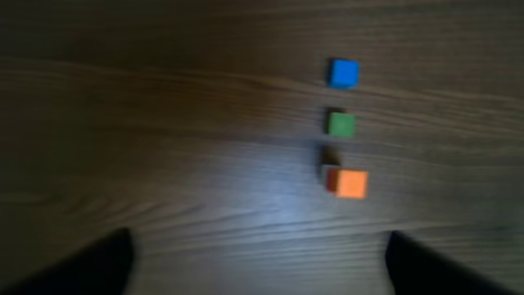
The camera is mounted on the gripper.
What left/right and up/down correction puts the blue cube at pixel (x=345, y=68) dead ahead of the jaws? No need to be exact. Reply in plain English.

The alignment correction needed for the blue cube at pixel (x=345, y=68) in the tool frame is 9 centimeters right and 2 centimeters up.

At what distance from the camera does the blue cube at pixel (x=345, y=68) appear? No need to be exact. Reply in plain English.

The scene depth at the blue cube at pixel (x=345, y=68) is 30 centimeters.

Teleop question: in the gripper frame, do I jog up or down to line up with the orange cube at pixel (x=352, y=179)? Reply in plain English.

In the end effector's frame, the vertical direction toward the orange cube at pixel (x=352, y=179) is down.

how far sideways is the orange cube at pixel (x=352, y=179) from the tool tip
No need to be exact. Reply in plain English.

To be in line with the orange cube at pixel (x=352, y=179), the fingertips should slide 8 centimeters right.

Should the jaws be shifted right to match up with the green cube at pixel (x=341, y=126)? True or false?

true

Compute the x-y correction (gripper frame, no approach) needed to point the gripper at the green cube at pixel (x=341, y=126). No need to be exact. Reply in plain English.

The alignment correction needed for the green cube at pixel (x=341, y=126) in the gripper frame is 8 centimeters right and 4 centimeters down.

